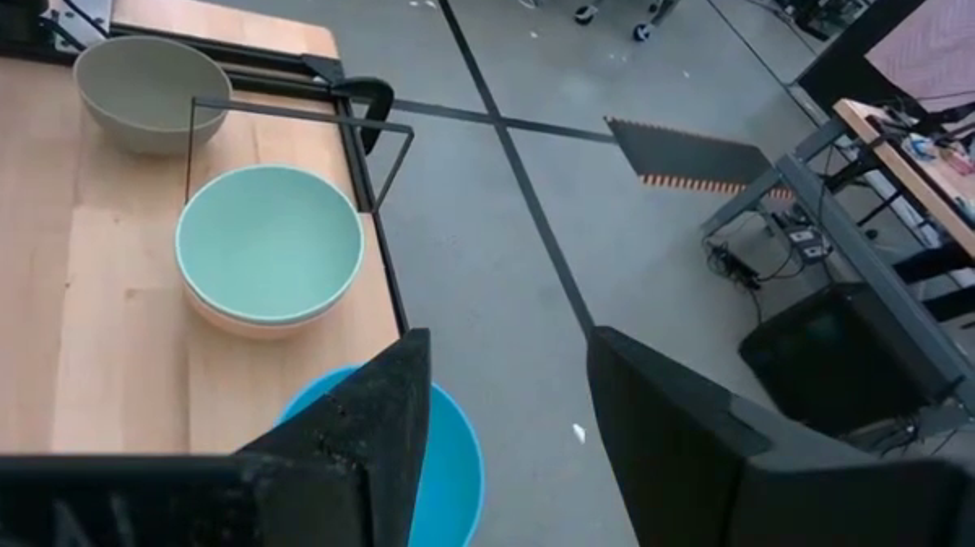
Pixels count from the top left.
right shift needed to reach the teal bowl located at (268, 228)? No
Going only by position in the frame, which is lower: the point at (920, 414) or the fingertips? The point at (920, 414)
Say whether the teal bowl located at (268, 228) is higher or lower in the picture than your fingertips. Higher
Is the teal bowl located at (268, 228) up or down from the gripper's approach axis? Down
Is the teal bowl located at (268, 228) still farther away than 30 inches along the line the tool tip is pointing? No
